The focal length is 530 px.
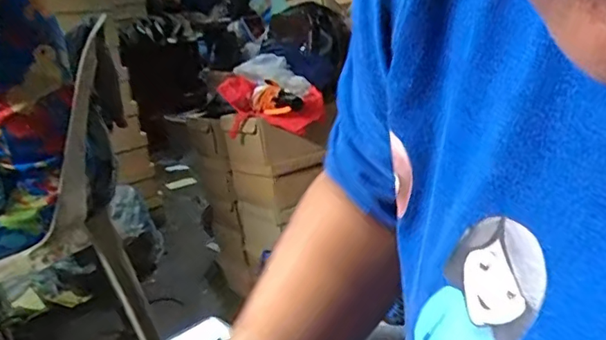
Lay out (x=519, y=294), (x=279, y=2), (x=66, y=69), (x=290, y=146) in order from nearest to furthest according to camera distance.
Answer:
(x=519, y=294) → (x=66, y=69) → (x=290, y=146) → (x=279, y=2)

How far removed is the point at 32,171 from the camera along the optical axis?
832mm

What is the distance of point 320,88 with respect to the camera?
1227mm

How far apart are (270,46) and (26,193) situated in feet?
2.17

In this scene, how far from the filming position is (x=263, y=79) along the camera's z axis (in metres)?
1.17

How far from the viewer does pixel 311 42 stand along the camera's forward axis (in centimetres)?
127.2

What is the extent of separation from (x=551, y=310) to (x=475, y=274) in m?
0.03

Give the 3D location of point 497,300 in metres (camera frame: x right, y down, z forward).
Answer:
(0.073, 0.049, 0.199)

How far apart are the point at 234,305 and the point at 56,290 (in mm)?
495

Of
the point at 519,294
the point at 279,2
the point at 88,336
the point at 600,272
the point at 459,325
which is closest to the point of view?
the point at 600,272

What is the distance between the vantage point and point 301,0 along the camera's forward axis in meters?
1.33

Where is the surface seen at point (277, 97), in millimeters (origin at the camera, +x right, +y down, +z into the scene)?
(-53, -153, 1121)

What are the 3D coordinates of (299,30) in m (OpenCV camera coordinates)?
(-0.008, -0.342, 1.300)

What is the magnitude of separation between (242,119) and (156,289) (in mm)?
716

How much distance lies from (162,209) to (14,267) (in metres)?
1.14

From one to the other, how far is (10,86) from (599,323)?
83.3 cm

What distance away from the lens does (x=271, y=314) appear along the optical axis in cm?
31.9

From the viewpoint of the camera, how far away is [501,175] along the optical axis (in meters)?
0.20

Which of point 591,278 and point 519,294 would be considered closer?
point 591,278

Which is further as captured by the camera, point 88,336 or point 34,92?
point 88,336

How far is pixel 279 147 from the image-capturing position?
1.13 m

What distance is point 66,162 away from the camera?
2.869 feet

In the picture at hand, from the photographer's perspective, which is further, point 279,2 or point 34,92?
point 279,2
